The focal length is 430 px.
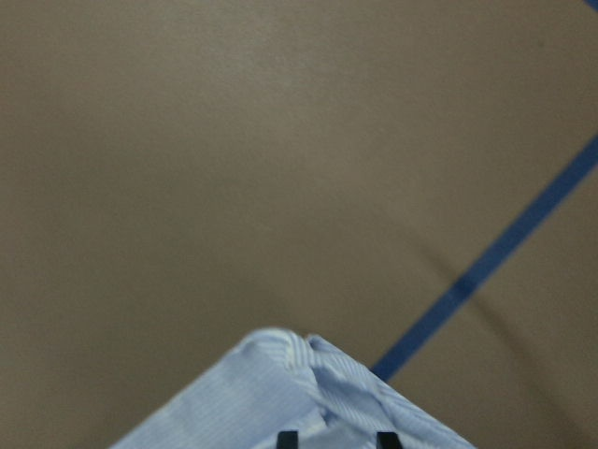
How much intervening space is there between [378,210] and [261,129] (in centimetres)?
7.3

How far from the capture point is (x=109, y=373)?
0.227 m

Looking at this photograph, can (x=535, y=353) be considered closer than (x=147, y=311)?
Yes

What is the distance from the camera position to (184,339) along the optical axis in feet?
0.731

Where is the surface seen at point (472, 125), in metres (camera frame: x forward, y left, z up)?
(0.215, -0.085, 0.048)

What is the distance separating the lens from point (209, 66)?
22.9 centimetres

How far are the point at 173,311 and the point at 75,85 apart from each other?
0.139 metres

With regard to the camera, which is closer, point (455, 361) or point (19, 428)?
point (455, 361)

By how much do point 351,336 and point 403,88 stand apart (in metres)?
0.127

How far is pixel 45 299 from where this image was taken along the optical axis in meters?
0.235

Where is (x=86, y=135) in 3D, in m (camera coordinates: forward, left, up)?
(0.239, 0.118, 0.049)

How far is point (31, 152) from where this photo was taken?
0.245 metres

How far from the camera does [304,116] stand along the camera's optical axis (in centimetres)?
22.2

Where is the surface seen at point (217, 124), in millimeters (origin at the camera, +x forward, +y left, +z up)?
(227, 44, 52)

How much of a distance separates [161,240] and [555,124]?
206 mm

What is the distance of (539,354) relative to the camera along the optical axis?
7.99 inches

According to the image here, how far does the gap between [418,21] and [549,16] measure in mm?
64

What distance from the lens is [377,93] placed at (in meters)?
0.222

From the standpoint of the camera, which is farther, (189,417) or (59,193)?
(59,193)

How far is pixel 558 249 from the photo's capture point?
205 mm

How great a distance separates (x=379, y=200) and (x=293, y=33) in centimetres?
10.0
